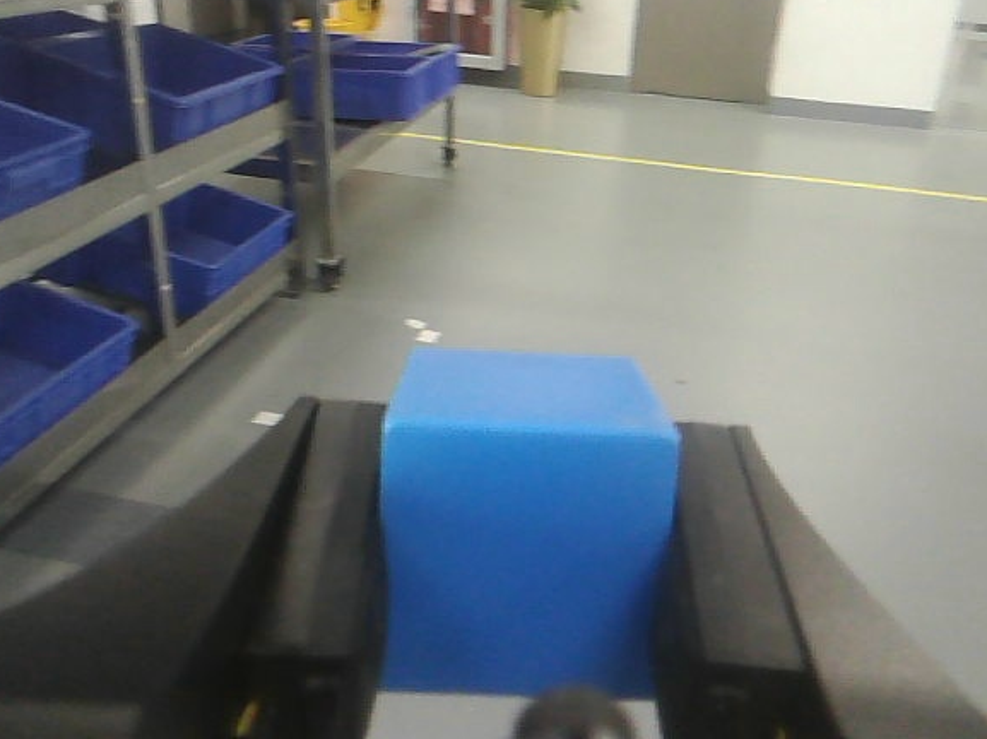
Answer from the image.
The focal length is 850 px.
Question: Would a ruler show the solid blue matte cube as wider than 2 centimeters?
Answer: yes

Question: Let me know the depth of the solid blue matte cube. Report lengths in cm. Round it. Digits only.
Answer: 10

